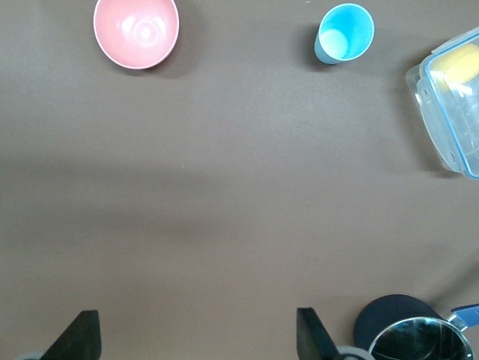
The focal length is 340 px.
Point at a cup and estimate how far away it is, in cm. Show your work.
Position in the image: (347, 28)
Endpoints: (344, 3), (344, 61)
Span in pixels = 61 - 3 = 58 px
True span ≈ 8.5 cm
Distance = focal length × true span / span in pixels = 340 × 8.5 / 58 = 49.8 cm
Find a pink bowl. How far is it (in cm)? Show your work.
Position in the image: (136, 20)
Endpoints: (93, 25), (178, 25)
Span in pixels = 178 - 93 = 85 px
True span ≈ 13.3 cm
Distance = focal length × true span / span in pixels = 340 × 13.3 / 85 = 53.2 cm
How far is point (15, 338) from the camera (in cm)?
69.0
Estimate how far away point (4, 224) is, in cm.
64.3
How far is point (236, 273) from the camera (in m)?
0.629
